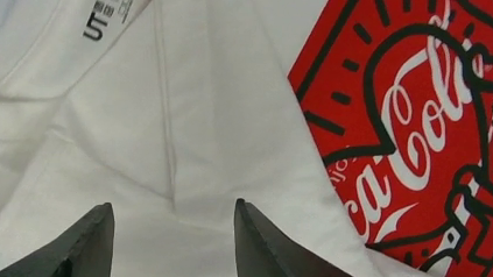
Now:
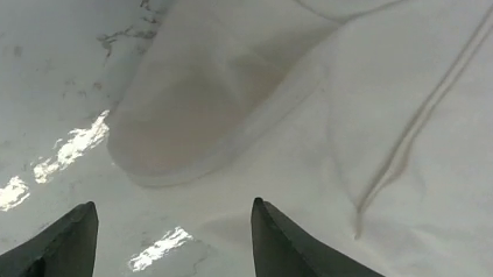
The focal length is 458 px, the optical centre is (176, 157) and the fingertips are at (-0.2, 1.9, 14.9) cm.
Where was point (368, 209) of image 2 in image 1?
[176, 196]
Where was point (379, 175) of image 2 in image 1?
[165, 169]
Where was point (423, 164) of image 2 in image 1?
[194, 148]
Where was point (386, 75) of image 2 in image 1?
[117, 108]
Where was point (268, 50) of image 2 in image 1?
[23, 138]
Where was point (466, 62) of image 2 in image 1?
[168, 74]
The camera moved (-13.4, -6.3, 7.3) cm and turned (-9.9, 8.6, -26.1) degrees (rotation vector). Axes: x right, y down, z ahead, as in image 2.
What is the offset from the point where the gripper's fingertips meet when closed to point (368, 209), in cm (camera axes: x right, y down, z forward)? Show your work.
In image 1: (176, 196)
Lens distortion: small
With the camera's turn undone = (176, 196) rotated by (9.9, -8.6, 26.1) degrees = (109, 100)
Disparity in x = 109 - 368 = -259 px
Pixels from centre = 109 - 176 = -67 px
Depth = (focal length * move right - pixels from centre * move ahead) / disparity = (458 * (-13.4) - (-67) * 7.3) / (-259) = (-6137.2 - (-489.1)) / (-259) = -5648.1 / (-259) = 21.8 cm
Right of the camera = (x - centre x) * depth / focal length = (368 - 176) * 21.8 / 458 = 9.1 cm
Down from the camera = (y - centre y) * depth / focal length = (209 - 157) * 21.8 / 458 = 2.5 cm
Offset = (right, down, depth) - fingertips = (9.1, 2.5, 21.8) - (-0.2, 1.9, 14.9) = (9.3, 0.6, 6.9) cm
Between the fingers? no
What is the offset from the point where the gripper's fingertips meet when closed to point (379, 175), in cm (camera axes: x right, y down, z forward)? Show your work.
In image 1: (165, 169)
Lens distortion: small
With the camera's turn undone = (165, 169) rotated by (9.9, -8.6, 26.1) degrees = (111, 70)
Disparity in x = 111 - 379 = -268 px
Pixels from centre = 111 - 176 = -65 px
Depth = (focal length * move right - pixels from centre * move ahead) / disparity = (458 * (-13.4) - (-65) * 7.3) / (-268) = (-6137.2 - (-474.5)) / (-268) = -5662.7 / (-268) = 21.1 cm
Right of the camera = (x - centre x) * depth / focal length = (379 - 176) * 21.1 / 458 = 9.4 cm
Down from the camera = (y - centre y) * depth / focal length = (175 - 157) * 21.1 / 458 = 0.8 cm
Offset = (right, down, depth) - fingertips = (9.4, 0.8, 21.1) - (-0.2, 1.9, 14.9) = (9.6, -1.1, 6.2) cm
Between the fingers? no
